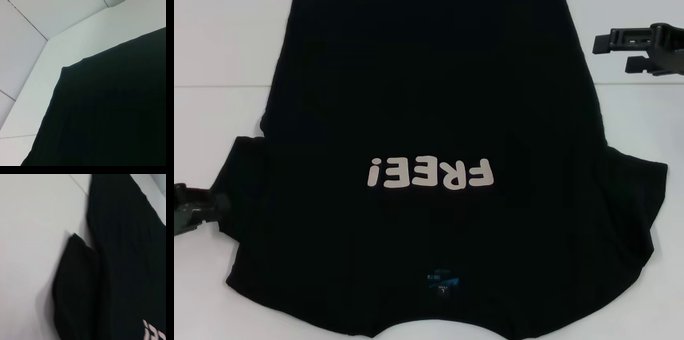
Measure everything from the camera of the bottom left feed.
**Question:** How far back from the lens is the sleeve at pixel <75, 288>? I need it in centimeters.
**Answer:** I'd estimate 25.7 cm.

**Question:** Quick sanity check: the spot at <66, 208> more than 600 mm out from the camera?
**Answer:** No

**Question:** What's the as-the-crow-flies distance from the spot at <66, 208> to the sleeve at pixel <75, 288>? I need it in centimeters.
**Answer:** approx 12.0 cm

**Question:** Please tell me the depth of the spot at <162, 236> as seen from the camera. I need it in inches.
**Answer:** The camera is 26.9 in from the spot at <162, 236>.

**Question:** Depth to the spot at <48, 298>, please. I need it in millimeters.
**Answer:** About 215 mm from the camera.

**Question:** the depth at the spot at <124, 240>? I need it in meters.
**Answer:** It's 0.430 m away.

